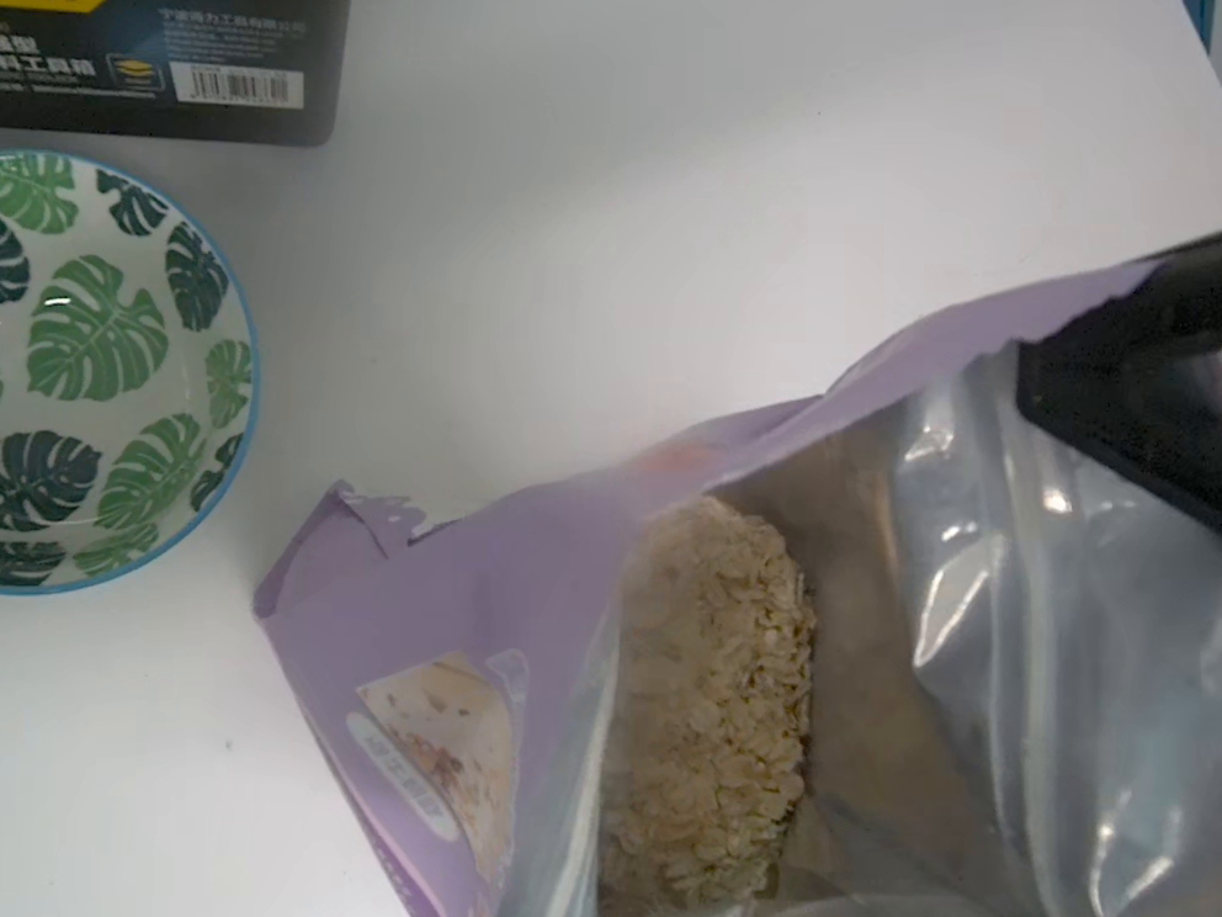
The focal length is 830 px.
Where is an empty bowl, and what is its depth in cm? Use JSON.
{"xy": [20, 367], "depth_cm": 27.7}
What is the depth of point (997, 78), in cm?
41.1
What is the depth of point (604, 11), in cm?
36.2
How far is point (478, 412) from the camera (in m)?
0.322
